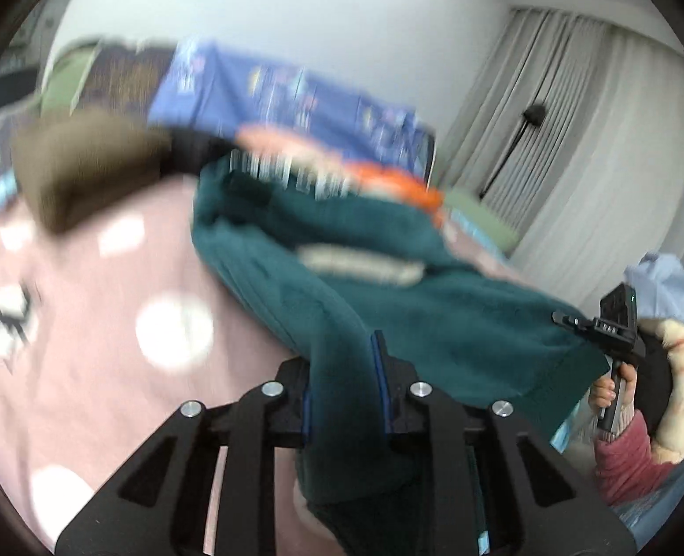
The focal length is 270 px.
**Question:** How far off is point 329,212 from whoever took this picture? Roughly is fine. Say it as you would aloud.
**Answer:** three hundred thirty-nine millimetres

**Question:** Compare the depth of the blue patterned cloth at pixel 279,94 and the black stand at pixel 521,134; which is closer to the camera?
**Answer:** the blue patterned cloth

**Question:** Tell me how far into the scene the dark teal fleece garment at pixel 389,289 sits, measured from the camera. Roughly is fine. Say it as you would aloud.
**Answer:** three hundred forty-nine millimetres

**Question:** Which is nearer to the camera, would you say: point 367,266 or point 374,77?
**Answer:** point 367,266

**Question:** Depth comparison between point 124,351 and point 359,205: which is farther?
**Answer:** point 359,205

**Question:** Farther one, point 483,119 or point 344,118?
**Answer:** point 483,119

